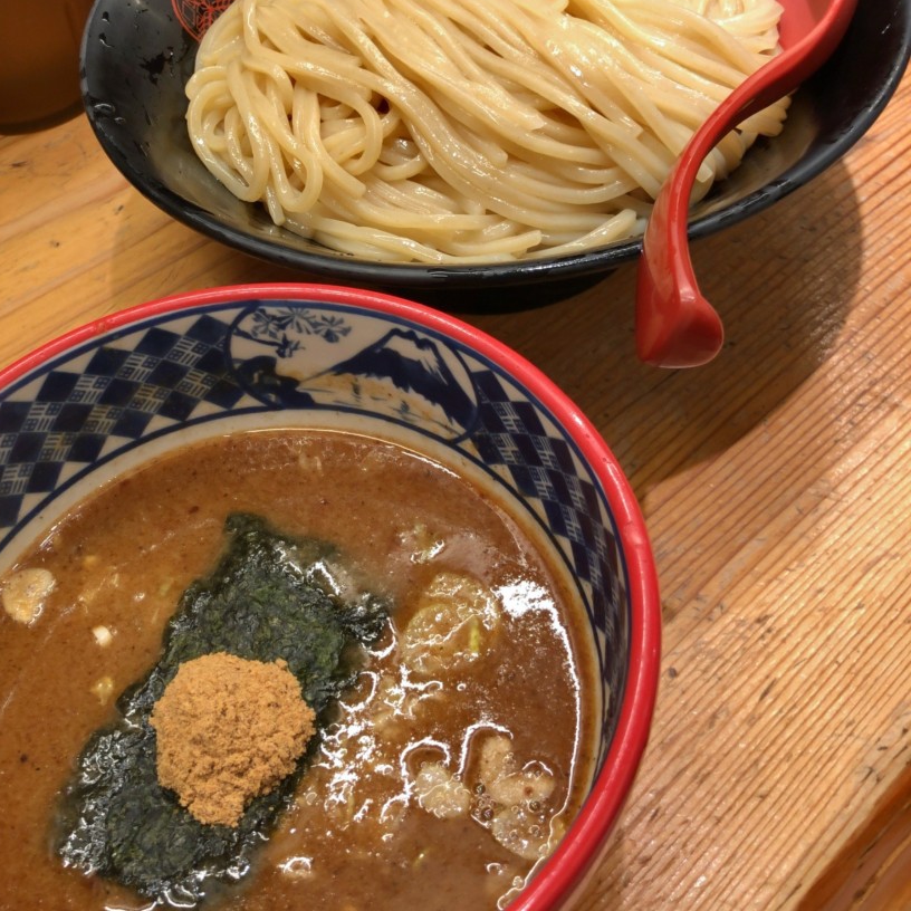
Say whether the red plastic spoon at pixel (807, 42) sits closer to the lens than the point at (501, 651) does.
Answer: Nope
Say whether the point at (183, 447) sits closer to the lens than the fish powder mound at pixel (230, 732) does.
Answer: Nope
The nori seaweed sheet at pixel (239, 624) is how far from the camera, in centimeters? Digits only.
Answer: 31.2
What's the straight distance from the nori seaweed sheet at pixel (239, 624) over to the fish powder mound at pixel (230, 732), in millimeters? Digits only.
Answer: 27
